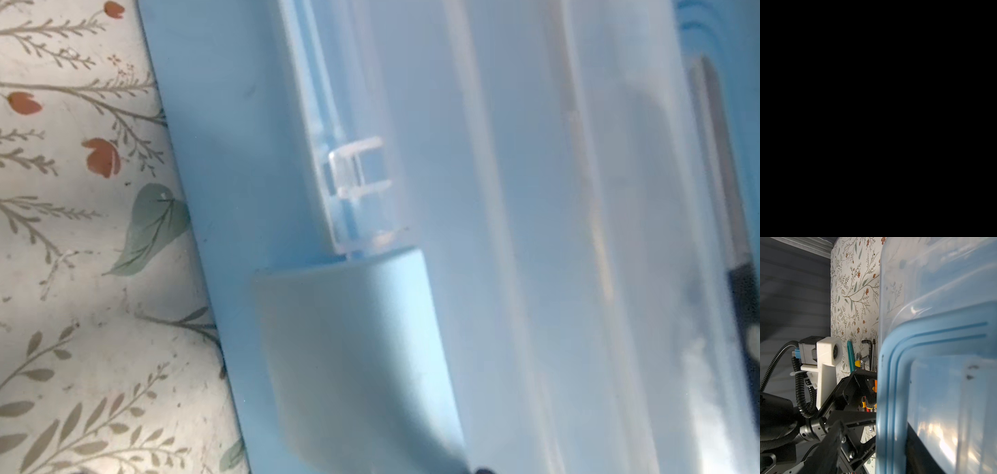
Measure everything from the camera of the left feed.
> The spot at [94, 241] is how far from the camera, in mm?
120 millimeters
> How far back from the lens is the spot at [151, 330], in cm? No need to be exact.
13 centimeters
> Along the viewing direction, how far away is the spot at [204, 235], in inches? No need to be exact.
6 inches
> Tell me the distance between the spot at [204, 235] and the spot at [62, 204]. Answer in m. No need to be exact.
0.04 meters
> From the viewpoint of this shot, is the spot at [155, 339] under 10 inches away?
yes
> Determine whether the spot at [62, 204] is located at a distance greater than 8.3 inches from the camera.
no
